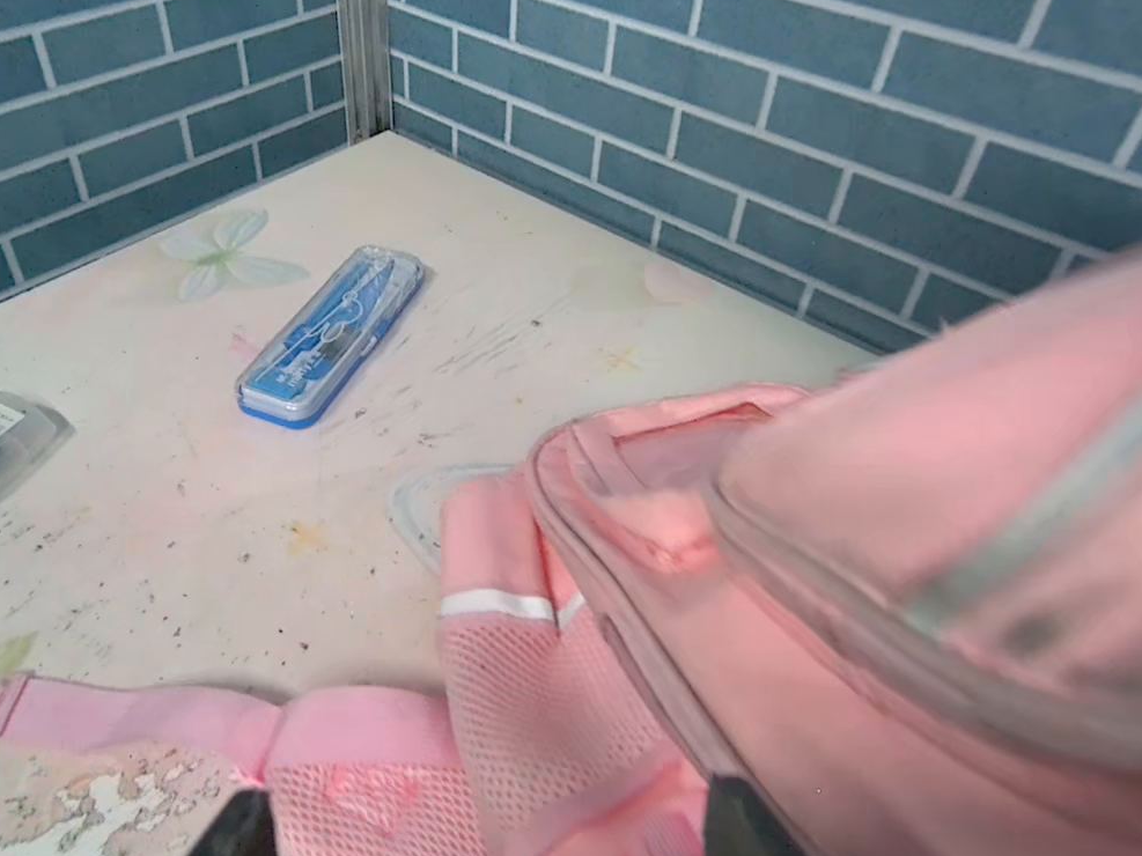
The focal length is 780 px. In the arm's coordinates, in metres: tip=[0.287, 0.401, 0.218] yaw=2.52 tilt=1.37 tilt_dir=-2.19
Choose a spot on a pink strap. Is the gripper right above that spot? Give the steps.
Pink strap: pixel (61, 715)
Where the gripper would land: below the image
Offset right in the image: about -0.164 m
Offset up in the image: about 0.127 m
Image right, in the arm's axes = (cos(yaw), sin(yaw)) = (cos(2.52), sin(2.52)) = (-0.813, 0.582)
Image up, in the arm's axes = (-sin(yaw), cos(yaw)) = (-0.582, -0.813)
Move = offset right * image right + offset up * image up = -0.164 * (-0.813, 0.582) + 0.127 * (-0.582, -0.813) = (0.059, -0.199) m
Target = tip + move = (0.287, 0.401) + (0.059, -0.199) = (0.346, 0.202) m
Length of the move = sqrt(0.059^2 + (-0.199)^2) = 0.208 m
Lined up (within 0.02 m)? 0.208 >= 0.02, so no
